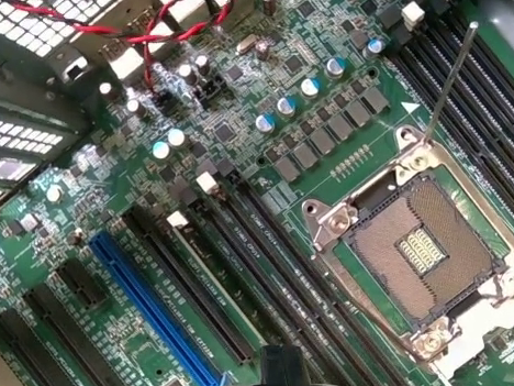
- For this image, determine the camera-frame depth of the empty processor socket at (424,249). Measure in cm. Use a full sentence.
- From where the picture was taken, the empty processor socket at (424,249) is about 20.3cm away.
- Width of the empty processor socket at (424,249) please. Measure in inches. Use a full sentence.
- The width across the empty processor socket at (424,249) works out to 1.9in.
